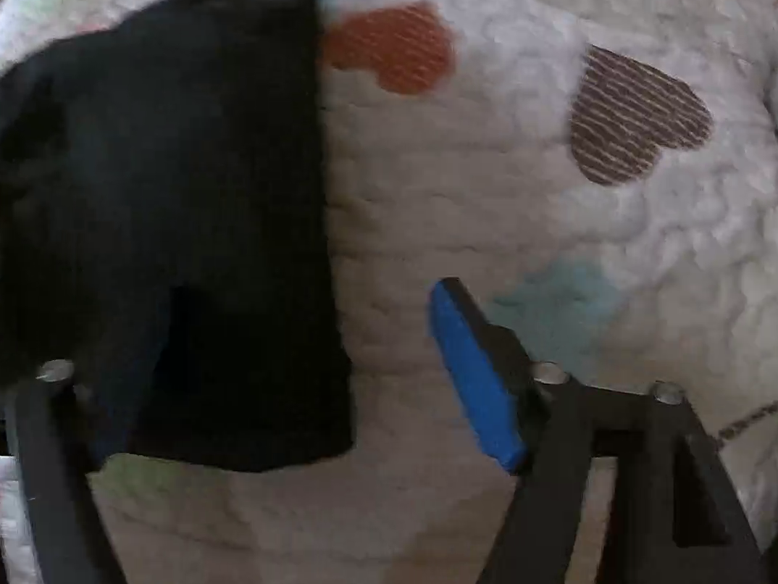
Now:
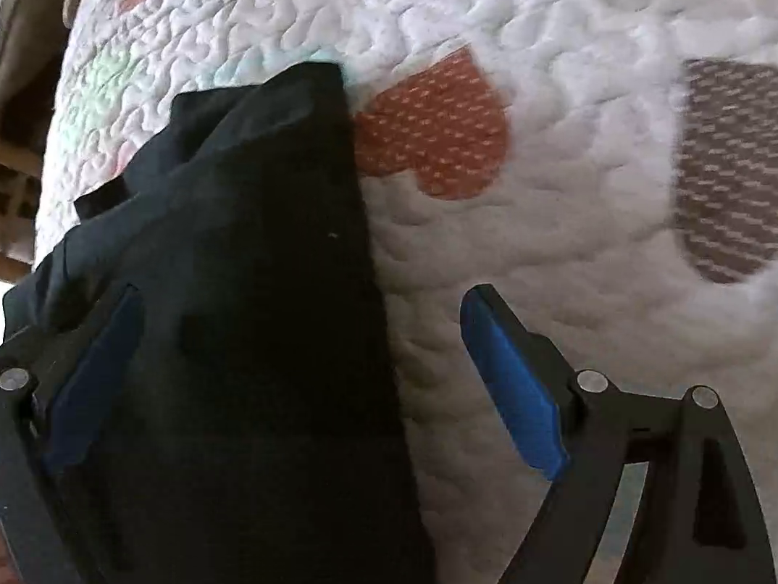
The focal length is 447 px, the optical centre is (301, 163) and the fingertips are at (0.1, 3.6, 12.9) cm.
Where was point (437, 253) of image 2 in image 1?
[384, 129]
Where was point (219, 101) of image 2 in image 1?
out of view
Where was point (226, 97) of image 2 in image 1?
out of view
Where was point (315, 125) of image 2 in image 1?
[301, 18]
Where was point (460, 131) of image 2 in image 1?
[413, 51]
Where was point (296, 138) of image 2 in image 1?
[284, 23]
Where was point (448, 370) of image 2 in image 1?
[383, 215]
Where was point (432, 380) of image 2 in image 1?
[368, 221]
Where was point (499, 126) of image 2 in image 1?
[444, 54]
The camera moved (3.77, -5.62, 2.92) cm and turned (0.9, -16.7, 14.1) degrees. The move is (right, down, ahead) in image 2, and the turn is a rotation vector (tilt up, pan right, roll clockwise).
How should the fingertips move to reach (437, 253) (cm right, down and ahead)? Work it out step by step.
Same point in image 1: (384, 129)
Lens distortion: small
Without the rotation = (384, 129) rotated by (-0.9, 16.7, -14.1) degrees = (518, 95)
Disparity in y = 95 − 253 = -158 px
Pixels from centre = 95 − 163 = -68 px
Depth = (focal length × move down − pixels from centre × move ahead) ÷ disparity = (447 × (-5.62) − (-68) × 2.92) ÷ (-158) = (-2512.14 − (-198.56)) ÷ (-158) = -2313.58 ÷ (-158) = 14.6 cm
Right of the camera ≈ 4.7 cm
Down from the camera ≈ 3.1 cm
From the fingertips = (right, down, depth) − fingertips = (4.7, 3.1, 14.6) − (0.1, 3.6, 12.9) = (4.6, -0.5, 1.7) cm
Between the fingers? no
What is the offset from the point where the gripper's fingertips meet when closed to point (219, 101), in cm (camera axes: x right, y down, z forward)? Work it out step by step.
Same point in image 1: out of view, so can't triangulate
Depth by eye ≈ 20.1 cm
Right of the camera = (x − centre x) × depth ÷ focal length = (219 − 301) × 20.1 ÷ 447 = -3.7 cm
Down from the camera = (y − centre y) × depth ÷ focal length = (101 − 163) × 20.1 ÷ 447 = -2.8 cm
From the fingertips = (right, down, depth) − fingertips = (-3.7, -2.8, 20.1) − (0.1, 3.6, 12.9) = (-3.8, -6.4, 7.2) cm
Between the fingers? no
